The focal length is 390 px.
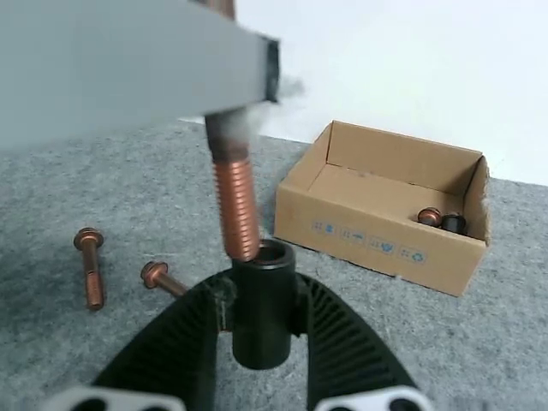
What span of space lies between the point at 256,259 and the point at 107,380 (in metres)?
0.045

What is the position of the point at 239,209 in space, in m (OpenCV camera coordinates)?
(-0.012, 0.001, 0.099)

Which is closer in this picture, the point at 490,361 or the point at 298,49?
the point at 490,361

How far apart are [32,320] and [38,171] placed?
0.669 feet

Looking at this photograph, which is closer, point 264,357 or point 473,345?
point 264,357

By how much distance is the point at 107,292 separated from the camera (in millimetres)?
269

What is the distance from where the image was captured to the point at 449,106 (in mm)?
411

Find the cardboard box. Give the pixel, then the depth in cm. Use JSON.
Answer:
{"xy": [377, 243], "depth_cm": 28.5}

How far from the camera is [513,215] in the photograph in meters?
0.375

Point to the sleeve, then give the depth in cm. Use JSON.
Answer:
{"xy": [259, 335], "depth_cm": 11.1}

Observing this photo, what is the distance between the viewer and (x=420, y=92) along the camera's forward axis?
412 millimetres

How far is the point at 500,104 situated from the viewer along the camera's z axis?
0.395 m

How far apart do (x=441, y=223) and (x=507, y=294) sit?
0.076 m

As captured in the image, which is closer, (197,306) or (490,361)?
(197,306)

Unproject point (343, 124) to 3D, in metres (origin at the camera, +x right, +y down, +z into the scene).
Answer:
(0.062, -0.085, 0.404)

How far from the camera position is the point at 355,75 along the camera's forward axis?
0.424m

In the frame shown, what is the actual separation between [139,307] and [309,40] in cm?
31.8

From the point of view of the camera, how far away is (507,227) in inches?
14.09

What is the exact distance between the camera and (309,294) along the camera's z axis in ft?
0.366
